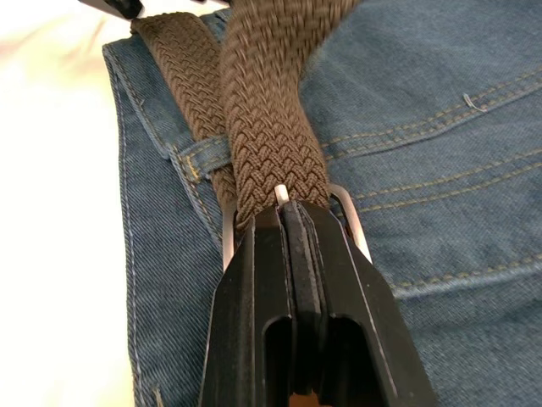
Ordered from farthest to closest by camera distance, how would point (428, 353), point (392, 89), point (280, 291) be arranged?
point (392, 89), point (428, 353), point (280, 291)

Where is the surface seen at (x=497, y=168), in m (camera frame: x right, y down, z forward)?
(0.078, -0.010, 0.117)

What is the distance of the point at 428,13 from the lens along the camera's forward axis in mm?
194

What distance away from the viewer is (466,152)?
0.124m

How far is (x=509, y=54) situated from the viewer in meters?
0.165

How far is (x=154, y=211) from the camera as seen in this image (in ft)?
0.404

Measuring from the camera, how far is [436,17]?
0.191 meters

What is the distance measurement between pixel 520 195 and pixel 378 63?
93mm

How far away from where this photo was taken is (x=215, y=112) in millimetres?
123

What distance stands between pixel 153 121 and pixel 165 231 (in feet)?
0.183

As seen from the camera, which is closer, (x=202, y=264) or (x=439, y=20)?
(x=202, y=264)

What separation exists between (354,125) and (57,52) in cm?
20.9

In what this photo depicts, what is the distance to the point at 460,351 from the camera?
8.4cm

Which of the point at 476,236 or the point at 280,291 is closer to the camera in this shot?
the point at 280,291

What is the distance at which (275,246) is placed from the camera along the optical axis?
6.8 cm

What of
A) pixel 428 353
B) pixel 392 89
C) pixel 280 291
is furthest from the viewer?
pixel 392 89

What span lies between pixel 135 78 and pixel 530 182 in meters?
0.170

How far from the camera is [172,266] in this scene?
0.108 metres

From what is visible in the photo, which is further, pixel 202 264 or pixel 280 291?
pixel 202 264

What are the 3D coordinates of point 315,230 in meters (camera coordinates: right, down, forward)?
(0.009, 0.007, 0.072)

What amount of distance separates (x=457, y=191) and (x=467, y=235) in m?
0.019

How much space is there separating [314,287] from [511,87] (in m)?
0.146

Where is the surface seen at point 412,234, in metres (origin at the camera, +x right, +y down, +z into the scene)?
(0.043, 0.011, 0.102)
